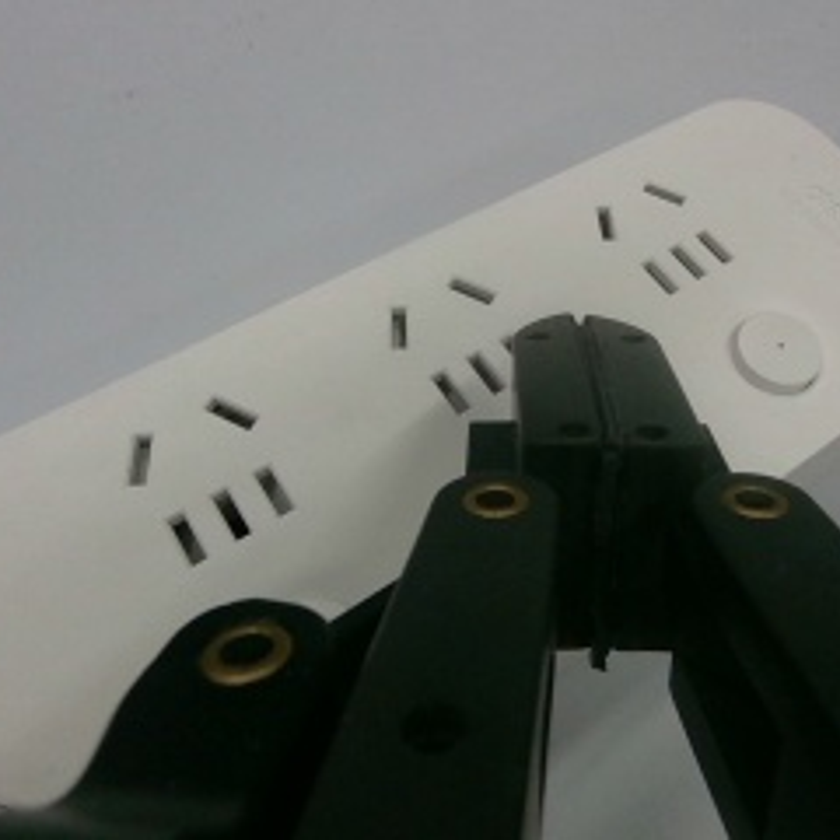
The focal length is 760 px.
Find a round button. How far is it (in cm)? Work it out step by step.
Pixel: (778, 351)
Edges: (737, 333), (819, 373)
Span in pixels = √((819 − 737)² + (373 − 333)²) = 91 px
Actual span ≈ 1.5 cm
Distance from the camera = focal length × actual span ÷ span in pixels = 760 × 1.5 ÷ 91 = 12.5 cm
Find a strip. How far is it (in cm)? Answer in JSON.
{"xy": [362, 435], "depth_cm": 11.0}
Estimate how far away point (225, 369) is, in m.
0.113
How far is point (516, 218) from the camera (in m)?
0.134
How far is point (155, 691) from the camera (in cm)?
5.8
